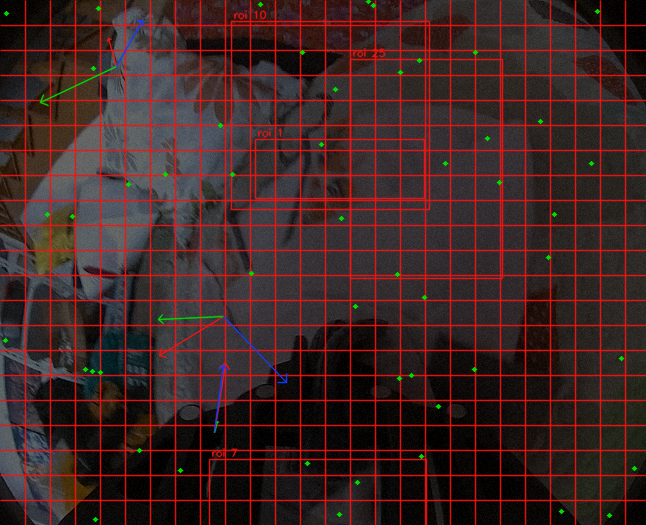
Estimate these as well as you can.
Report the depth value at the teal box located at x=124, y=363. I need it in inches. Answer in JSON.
{"result_in": 22.1}

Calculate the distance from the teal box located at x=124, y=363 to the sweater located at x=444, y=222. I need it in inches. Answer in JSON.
{"result_in": 33.6}

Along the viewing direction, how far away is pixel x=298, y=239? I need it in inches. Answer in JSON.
{"result_in": 8.2}

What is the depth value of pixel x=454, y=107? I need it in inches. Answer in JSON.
{"result_in": 5.1}

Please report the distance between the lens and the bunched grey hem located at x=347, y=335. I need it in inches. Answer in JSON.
{"result_in": 4.1}

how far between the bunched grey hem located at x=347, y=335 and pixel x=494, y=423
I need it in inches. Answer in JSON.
{"result_in": 3.2}

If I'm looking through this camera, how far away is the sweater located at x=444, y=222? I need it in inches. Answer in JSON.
{"result_in": 4.8}

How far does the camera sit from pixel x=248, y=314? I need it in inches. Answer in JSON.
{"result_in": 9.7}

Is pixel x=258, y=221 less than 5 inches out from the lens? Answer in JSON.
{"result": false}

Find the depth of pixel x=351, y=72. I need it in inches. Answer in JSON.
{"result_in": 8.7}

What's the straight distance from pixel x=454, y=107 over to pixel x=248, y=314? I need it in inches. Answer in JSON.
{"result_in": 10.4}

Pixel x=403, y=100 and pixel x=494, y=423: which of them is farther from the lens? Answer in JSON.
{"result": "pixel x=403, y=100"}

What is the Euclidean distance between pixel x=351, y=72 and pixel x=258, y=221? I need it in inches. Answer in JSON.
{"result_in": 8.6}

